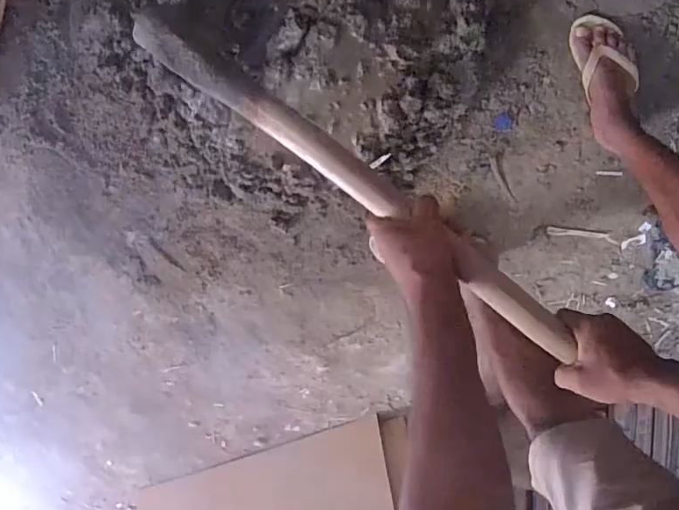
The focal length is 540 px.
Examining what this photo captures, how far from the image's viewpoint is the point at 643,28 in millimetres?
757

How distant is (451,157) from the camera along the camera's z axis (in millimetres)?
952

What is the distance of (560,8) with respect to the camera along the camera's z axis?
2.512 ft

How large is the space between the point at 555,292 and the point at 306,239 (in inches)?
22.13

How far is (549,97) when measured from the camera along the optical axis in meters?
0.870

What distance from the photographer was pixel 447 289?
0.472 m

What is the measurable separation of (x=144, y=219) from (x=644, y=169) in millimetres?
907

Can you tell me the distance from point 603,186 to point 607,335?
59.8cm

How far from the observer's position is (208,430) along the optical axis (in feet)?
4.457

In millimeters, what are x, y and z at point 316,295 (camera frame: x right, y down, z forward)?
(-47, 82, 1112)

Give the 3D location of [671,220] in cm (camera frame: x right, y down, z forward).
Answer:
(45.4, -5.0, 64.4)

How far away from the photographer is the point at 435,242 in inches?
19.74

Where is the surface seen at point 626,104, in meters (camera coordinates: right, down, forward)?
(0.457, -0.252, 0.766)

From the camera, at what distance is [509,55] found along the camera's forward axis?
83.3 centimetres

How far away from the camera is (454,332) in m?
0.445
